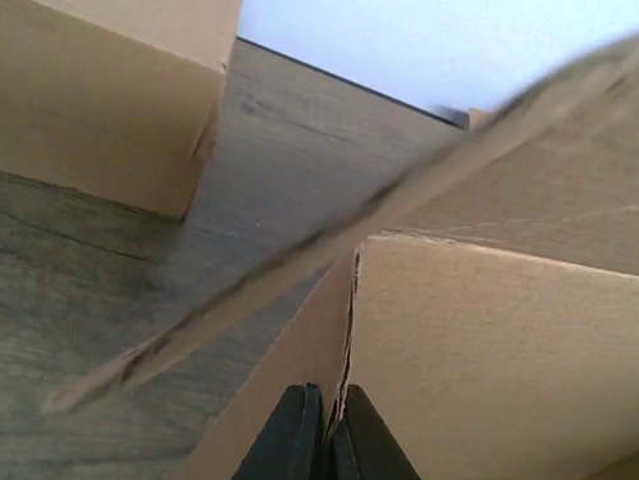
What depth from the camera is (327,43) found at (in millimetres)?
512

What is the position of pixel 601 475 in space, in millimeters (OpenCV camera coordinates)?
(152, 127, 270)

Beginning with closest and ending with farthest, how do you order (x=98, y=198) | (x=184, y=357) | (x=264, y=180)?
1. (x=184, y=357)
2. (x=98, y=198)
3. (x=264, y=180)

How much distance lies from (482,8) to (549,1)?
0.211 feet

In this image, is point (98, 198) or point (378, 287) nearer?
point (378, 287)

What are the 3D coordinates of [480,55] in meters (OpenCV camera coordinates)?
(0.170, -0.194, 0.526)

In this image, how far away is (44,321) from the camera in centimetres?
25.7

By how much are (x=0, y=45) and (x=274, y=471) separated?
240 millimetres

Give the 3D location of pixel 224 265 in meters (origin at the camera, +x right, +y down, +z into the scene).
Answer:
(-0.061, 0.016, 0.323)

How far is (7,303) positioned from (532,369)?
245mm

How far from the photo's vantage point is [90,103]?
248mm

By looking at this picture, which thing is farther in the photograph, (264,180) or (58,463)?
(264,180)

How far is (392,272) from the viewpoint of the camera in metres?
0.12

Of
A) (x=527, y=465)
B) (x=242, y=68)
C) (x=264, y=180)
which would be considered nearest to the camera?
(x=527, y=465)

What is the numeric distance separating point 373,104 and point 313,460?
0.47m

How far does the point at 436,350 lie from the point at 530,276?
0.116ft

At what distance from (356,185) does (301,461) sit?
14.49 inches

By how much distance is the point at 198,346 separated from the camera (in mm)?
285

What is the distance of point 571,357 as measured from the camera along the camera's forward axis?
0.532 feet

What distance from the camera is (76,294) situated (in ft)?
0.89

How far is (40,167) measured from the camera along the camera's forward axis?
0.29 metres

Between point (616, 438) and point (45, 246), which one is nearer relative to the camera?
point (616, 438)

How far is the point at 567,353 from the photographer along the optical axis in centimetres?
15.9
